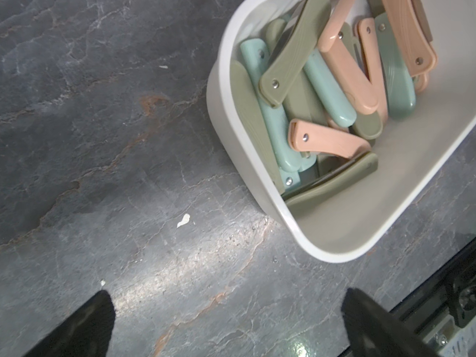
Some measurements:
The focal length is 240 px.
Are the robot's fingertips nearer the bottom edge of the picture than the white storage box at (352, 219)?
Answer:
yes
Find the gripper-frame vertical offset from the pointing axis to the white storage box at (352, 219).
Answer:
down 1.2 inches
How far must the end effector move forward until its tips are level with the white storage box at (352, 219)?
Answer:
3.2 inches
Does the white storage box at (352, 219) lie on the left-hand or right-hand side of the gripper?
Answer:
right
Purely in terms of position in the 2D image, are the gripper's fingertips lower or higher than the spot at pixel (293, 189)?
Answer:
lower
